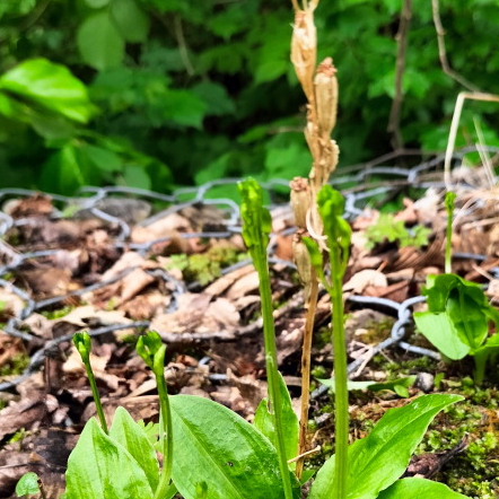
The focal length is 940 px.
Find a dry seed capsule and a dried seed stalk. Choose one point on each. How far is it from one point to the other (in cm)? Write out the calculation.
Dry seed capsule: at (326, 96), depth: about 19.7 cm
Dried seed stalk: at (321, 156), depth: about 20.4 cm
Gap across the image: about 1.1 cm
Depth gap = 20.4 - 19.7 = 0.7 cm
Straight-line distance = sqrt(gap across the image^2 + depth gap^2) = sqrt(1.1^2 + 0.7^2) = 1.3 cm
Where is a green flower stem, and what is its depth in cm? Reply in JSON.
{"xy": [340, 410], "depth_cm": 17.6}
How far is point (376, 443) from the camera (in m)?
0.213
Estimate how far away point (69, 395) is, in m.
0.295
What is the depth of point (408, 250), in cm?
37.3
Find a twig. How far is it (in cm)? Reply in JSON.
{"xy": [403, 50], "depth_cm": 53.8}
